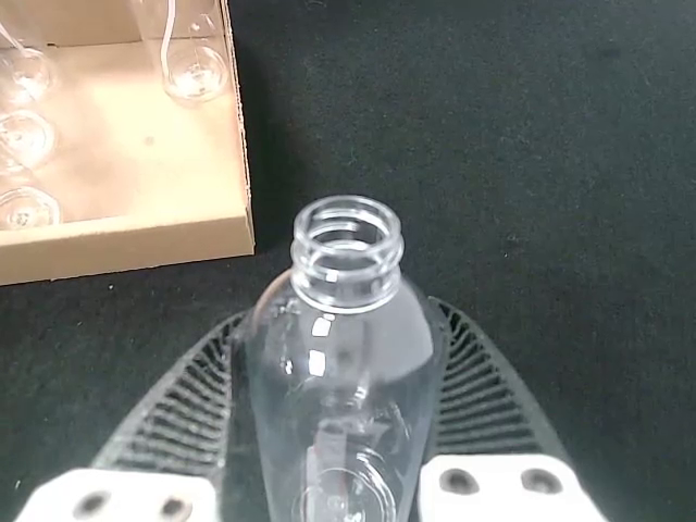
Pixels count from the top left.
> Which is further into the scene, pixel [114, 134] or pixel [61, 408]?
pixel [114, 134]
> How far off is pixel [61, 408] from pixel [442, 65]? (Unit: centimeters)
28.0
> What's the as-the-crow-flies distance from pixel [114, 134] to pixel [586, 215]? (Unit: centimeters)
26.7
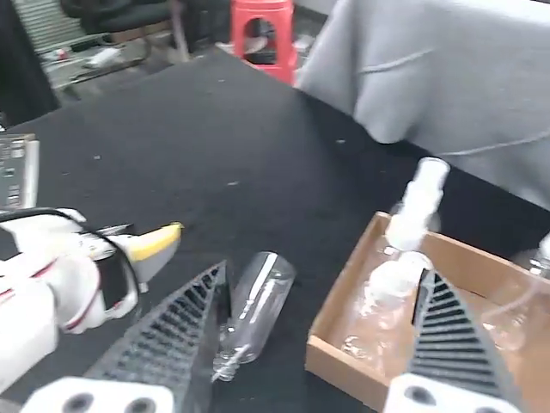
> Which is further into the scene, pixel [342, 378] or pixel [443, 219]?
pixel [443, 219]
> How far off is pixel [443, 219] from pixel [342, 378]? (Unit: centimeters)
21.6
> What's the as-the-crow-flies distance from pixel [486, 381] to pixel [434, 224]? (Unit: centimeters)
32.8
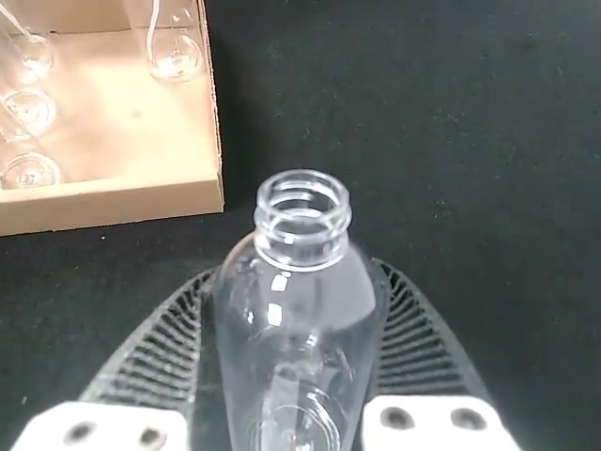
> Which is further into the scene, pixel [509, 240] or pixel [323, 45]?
pixel [323, 45]
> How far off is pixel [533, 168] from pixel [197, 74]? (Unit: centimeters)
23.7
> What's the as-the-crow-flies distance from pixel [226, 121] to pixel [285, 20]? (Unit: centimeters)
9.7
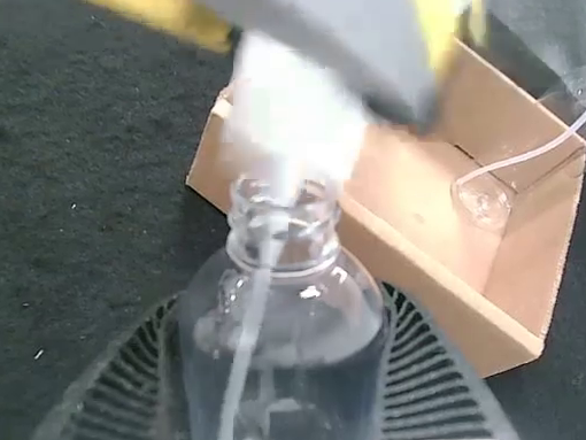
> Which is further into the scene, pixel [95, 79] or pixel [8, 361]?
pixel [95, 79]
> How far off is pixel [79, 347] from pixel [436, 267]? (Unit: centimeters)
13.3
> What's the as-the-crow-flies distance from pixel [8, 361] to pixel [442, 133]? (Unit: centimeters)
25.7
